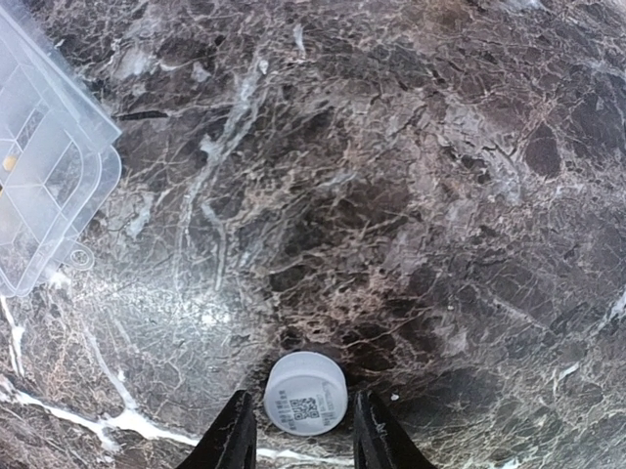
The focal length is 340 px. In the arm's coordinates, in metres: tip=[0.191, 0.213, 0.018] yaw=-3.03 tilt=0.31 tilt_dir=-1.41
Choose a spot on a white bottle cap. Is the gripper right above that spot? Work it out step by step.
White bottle cap: at (305, 401)
Going straight down, the gripper lands at: (305, 405)
Offset right in the picture ~ -0.001 m
Offset up in the picture ~ 0.004 m
Picture right, in the arm's axes = (cos(yaw), sin(yaw)) = (cos(-3.03), sin(-3.03)) = (-0.994, -0.111)
Picture up, in the arm's axes = (-sin(yaw), cos(yaw)) = (0.111, -0.994)
Move = offset right * picture right + offset up * picture up = -0.001 * (-0.994, -0.111) + 0.004 * (0.111, -0.994) = (0.001, -0.004) m
New position = tip + move = (0.191, 0.213) + (0.001, -0.004) = (0.192, 0.209) m
Length of the move = sqrt(0.001**2 + (-0.004)**2) = 0.004 m
Lined up (within 0.02 m)? 0.004 < 0.02, so yes
